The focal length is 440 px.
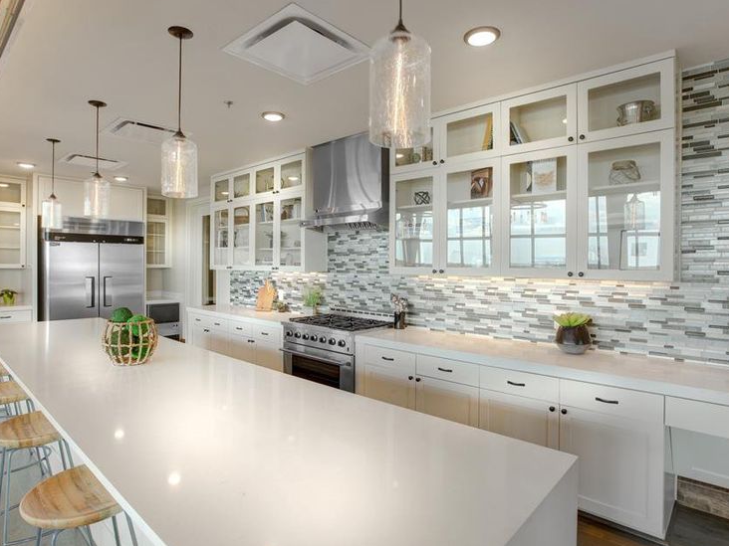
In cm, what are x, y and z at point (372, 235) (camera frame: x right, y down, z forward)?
(8, -34, 400)

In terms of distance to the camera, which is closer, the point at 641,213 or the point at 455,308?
the point at 641,213

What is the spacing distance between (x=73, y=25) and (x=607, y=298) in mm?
3160

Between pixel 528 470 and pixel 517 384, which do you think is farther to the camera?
pixel 517 384

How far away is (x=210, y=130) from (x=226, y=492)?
3171 millimetres

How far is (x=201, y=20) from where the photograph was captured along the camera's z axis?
77.4 inches

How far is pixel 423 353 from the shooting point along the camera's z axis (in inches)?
114

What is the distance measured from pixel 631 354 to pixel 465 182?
4.84 ft

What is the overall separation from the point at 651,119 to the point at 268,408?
2.37 m

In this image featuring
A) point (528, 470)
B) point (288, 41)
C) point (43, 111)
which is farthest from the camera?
point (43, 111)

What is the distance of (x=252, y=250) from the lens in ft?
15.6

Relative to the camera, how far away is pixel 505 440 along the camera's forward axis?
1.35m

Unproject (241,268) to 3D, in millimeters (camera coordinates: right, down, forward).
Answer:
(-1373, -57, 4938)

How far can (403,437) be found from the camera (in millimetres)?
1336

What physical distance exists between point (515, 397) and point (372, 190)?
1.92m

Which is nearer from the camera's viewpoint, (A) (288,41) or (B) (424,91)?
(B) (424,91)

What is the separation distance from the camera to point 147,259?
662 centimetres

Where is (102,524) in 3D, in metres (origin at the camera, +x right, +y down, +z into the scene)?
(-1.18, 1.13, 2.01)

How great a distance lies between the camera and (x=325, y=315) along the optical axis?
13.7 feet

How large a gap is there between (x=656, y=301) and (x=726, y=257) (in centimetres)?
40

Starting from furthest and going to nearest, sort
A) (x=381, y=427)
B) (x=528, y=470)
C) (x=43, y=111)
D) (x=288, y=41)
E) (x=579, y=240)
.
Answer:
(x=43, y=111)
(x=579, y=240)
(x=288, y=41)
(x=381, y=427)
(x=528, y=470)

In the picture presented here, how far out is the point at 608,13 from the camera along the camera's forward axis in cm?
189

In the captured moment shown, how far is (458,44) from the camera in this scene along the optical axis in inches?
85.2
